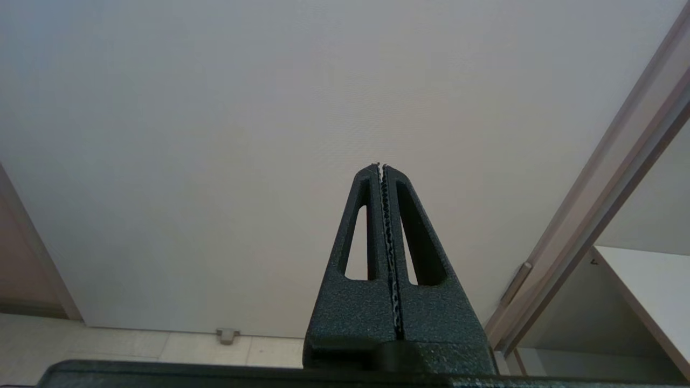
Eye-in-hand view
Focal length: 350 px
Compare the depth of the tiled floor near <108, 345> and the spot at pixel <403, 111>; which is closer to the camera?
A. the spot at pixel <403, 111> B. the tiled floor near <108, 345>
A.
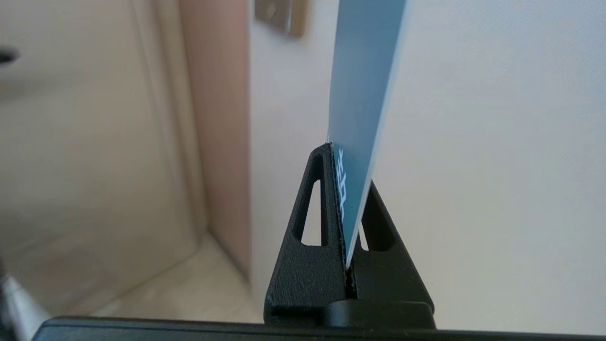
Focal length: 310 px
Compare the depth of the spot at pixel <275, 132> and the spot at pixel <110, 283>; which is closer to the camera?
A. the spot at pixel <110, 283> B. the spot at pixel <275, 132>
B.
